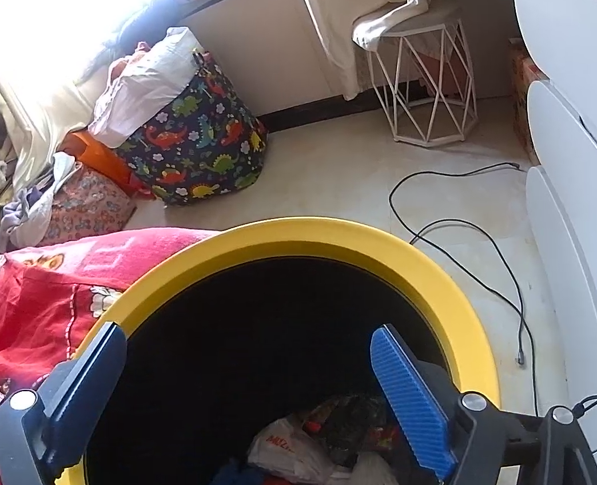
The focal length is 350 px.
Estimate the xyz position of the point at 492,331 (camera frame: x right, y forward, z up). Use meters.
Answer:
(0.398, 0.618, -0.177)

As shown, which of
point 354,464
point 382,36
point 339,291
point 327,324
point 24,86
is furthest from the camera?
point 24,86

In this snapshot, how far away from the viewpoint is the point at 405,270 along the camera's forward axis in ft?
0.624

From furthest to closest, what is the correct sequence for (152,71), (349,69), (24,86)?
(24,86), (349,69), (152,71)

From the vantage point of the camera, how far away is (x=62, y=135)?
1368 millimetres

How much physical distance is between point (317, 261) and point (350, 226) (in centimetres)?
3.4

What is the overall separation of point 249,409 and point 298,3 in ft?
4.149

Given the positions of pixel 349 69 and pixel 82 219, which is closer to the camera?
pixel 349 69

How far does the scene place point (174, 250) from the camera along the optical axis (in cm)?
35.6

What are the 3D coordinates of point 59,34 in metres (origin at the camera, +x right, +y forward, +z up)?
(-1.245, 1.319, 1.139)

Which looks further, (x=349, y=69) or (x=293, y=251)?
(x=349, y=69)

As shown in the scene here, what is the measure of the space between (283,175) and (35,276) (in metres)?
1.014

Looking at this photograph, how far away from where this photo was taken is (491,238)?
767 millimetres

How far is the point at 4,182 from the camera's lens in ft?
4.222

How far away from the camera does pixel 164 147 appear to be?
3.582ft

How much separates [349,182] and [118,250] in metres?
0.863

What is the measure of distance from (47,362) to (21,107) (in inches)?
65.28

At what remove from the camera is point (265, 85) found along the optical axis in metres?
1.331

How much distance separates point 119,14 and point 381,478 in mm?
1760

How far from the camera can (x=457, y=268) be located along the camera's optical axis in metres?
0.755

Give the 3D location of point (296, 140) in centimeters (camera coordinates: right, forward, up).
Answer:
(-0.2, 139.3, 41.4)

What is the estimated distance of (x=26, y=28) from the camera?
1107mm

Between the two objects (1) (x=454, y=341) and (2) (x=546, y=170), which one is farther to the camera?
(2) (x=546, y=170)
